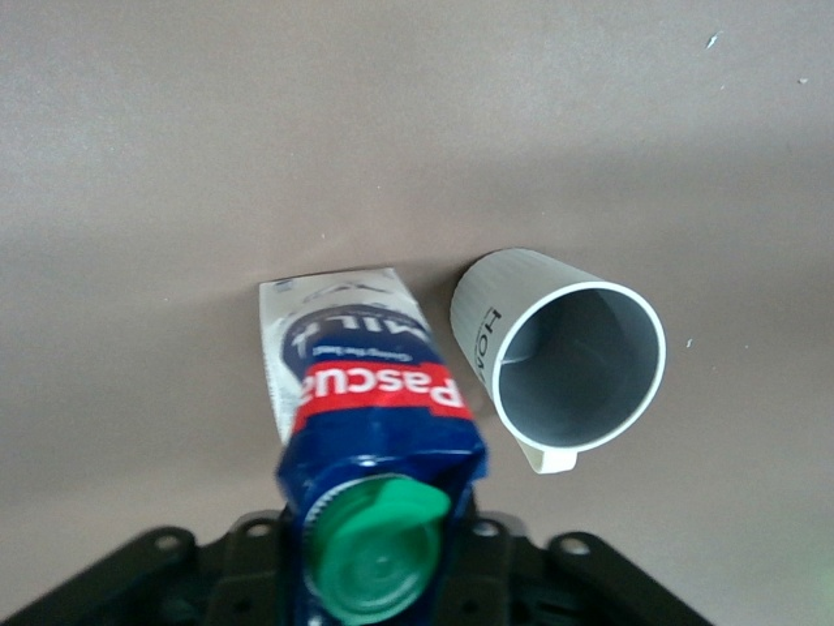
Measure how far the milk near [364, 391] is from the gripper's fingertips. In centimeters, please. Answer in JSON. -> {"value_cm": 5.2}
